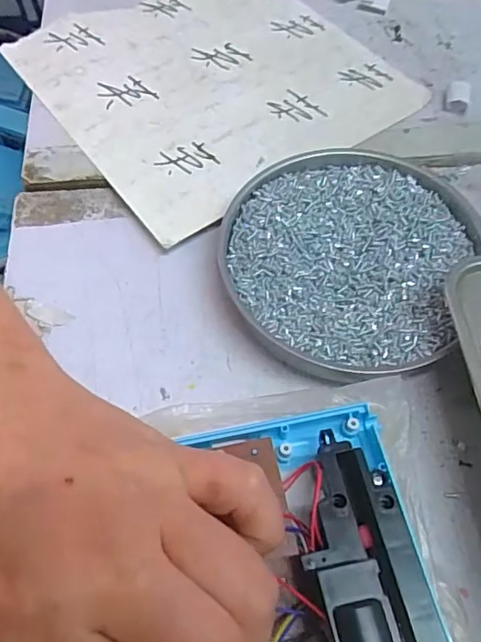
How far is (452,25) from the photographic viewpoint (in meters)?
0.406

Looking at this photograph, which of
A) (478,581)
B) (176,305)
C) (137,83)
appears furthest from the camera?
(137,83)

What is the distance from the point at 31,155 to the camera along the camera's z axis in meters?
0.334

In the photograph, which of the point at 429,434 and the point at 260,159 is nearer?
the point at 429,434

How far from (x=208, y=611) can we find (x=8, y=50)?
1.294 ft

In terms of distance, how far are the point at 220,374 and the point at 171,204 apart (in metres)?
0.106

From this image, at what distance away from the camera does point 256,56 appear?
0.386 metres

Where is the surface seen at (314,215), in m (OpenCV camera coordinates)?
(0.041, -0.058, 0.299)

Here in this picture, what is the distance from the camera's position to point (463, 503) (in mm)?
241

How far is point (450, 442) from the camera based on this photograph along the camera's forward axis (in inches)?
9.96

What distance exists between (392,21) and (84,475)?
40.1 cm

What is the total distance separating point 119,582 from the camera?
0.436 ft

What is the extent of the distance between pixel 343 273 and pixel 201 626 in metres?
0.196

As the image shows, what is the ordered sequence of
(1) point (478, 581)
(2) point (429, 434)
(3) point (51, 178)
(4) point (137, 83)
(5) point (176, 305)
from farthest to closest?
(4) point (137, 83)
(3) point (51, 178)
(5) point (176, 305)
(2) point (429, 434)
(1) point (478, 581)

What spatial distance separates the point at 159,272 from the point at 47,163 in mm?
104

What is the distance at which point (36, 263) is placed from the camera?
30.2cm

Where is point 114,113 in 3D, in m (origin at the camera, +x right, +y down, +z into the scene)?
(-0.081, -0.134, 0.352)

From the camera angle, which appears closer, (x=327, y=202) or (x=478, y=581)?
(x=478, y=581)

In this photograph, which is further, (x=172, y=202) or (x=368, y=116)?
(x=368, y=116)

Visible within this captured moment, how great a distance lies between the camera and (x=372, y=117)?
0.352 m

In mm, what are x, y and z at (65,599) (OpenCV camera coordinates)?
(-43, 68, 129)

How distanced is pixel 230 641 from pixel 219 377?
147mm

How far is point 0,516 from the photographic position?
0.139 m
